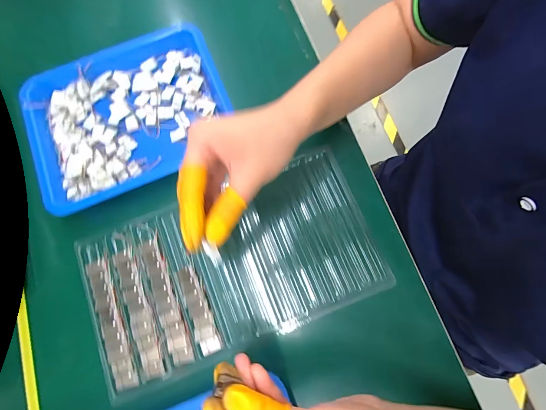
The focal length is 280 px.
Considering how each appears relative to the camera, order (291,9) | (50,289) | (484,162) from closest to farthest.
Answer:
1. (484,162)
2. (50,289)
3. (291,9)

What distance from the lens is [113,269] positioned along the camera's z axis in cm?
28.7

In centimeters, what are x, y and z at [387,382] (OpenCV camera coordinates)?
(11.4, 17.7, 28.0)

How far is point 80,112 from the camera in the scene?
32.9 centimetres

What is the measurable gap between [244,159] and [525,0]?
0.214m

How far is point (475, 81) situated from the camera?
0.759 feet

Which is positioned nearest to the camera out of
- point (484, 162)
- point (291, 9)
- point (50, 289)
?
point (484, 162)

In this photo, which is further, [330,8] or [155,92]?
[330,8]

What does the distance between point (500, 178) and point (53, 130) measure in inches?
17.32

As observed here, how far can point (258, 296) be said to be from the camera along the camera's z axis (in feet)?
0.933

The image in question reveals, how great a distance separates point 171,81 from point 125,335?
282 millimetres

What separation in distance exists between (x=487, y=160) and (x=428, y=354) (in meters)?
0.190

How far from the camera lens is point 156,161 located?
0.316 metres

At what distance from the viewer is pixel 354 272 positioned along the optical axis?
28.7 cm

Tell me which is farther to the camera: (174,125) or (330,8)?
(330,8)

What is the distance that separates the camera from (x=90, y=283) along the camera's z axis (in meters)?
0.283

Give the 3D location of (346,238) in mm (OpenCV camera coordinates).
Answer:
(78, 35, 300)

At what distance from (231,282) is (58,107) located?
28.3cm

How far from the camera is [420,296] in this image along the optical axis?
0.287m

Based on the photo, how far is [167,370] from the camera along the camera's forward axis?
0.264 metres

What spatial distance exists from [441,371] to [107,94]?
1.530ft

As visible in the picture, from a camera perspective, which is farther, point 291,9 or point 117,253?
point 291,9

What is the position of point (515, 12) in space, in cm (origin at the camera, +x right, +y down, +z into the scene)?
(16.6, -13.2, 19.3)
